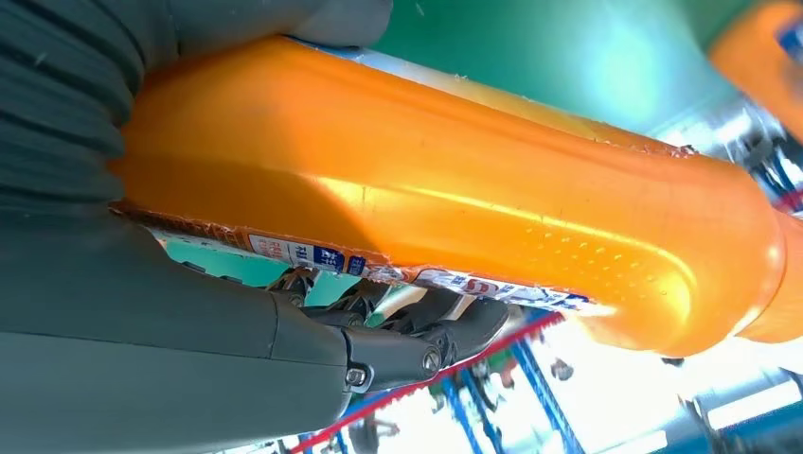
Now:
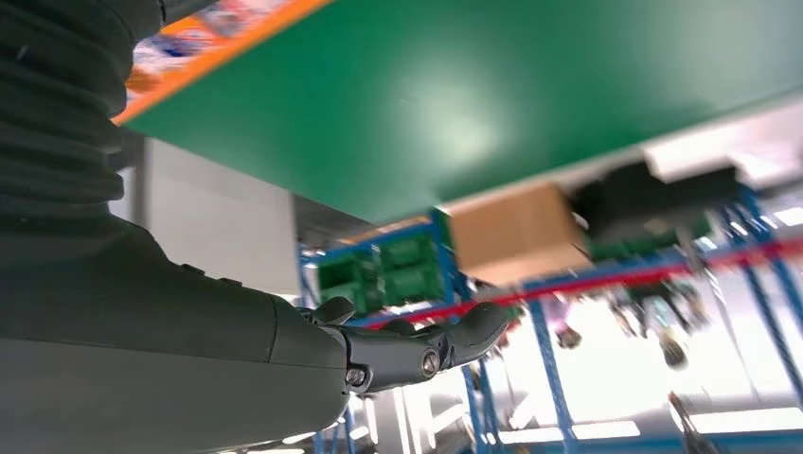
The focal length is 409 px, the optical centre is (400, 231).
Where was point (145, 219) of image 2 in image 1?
hidden
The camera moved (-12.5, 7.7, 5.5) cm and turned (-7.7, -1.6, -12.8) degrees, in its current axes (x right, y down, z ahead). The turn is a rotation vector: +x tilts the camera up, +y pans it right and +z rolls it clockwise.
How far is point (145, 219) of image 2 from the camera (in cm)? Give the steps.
Same point in image 1: hidden, so can't triangulate
Depth by eye: about 103.6 cm
